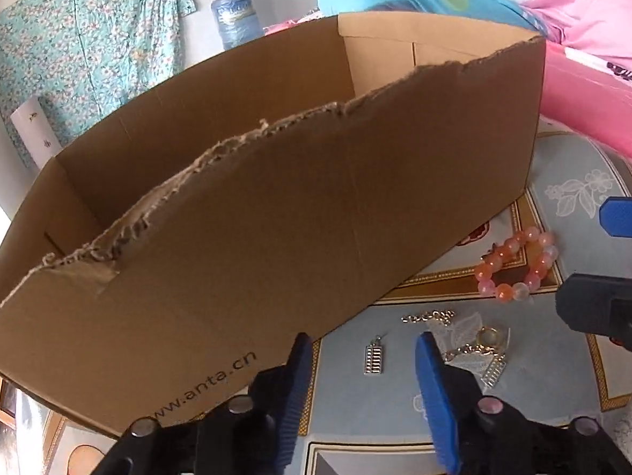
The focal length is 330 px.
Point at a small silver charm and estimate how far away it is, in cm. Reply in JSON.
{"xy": [375, 360], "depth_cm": 15.1}
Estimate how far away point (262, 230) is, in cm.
10.2
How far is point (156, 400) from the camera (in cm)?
11.7
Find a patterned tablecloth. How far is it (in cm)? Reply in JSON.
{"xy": [369, 418], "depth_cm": 13.3}
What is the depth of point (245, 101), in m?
0.26
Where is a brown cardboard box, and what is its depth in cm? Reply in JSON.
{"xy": [279, 225], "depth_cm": 10.5}
